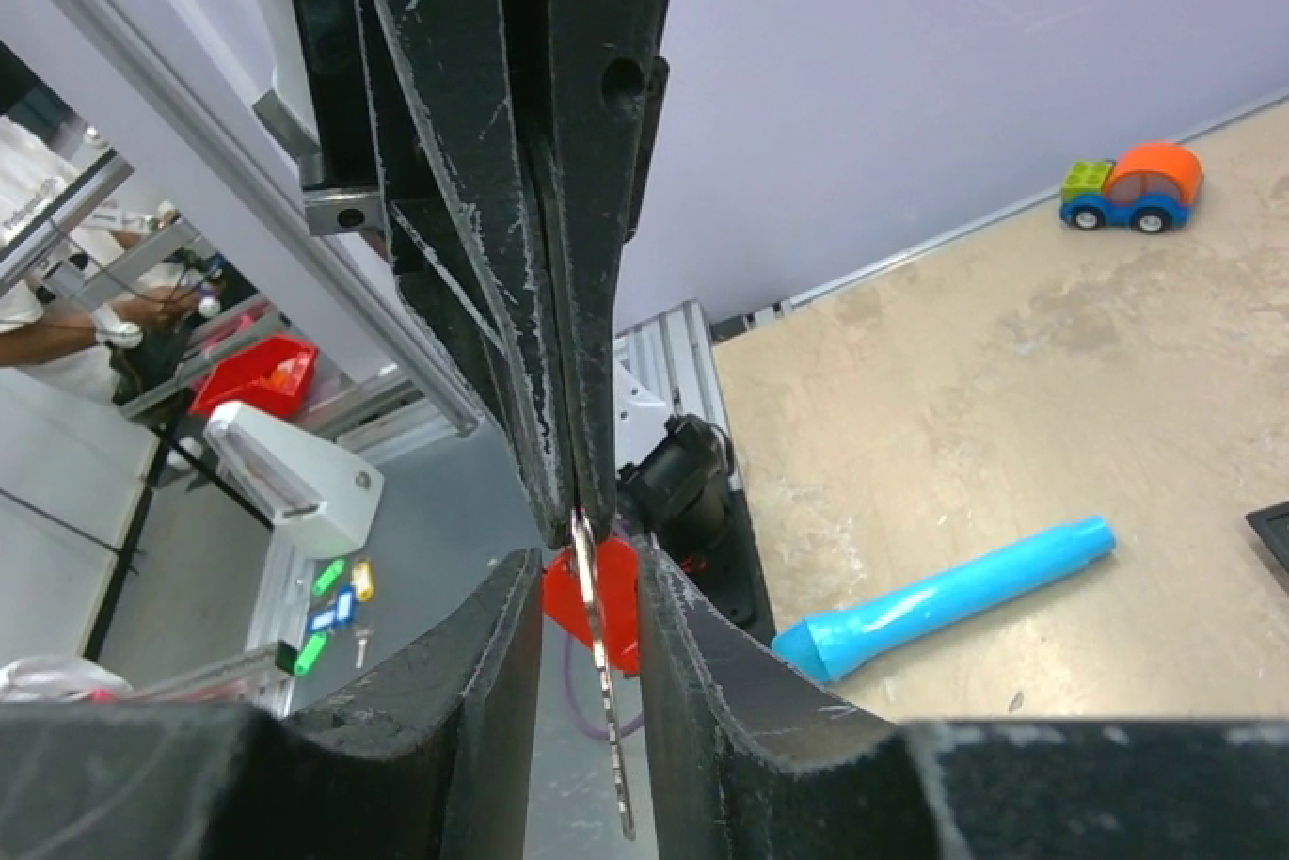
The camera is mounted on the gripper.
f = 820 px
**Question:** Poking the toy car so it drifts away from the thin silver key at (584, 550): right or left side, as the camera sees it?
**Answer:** left

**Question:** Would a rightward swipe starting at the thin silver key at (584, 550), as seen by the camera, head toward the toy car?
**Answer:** yes

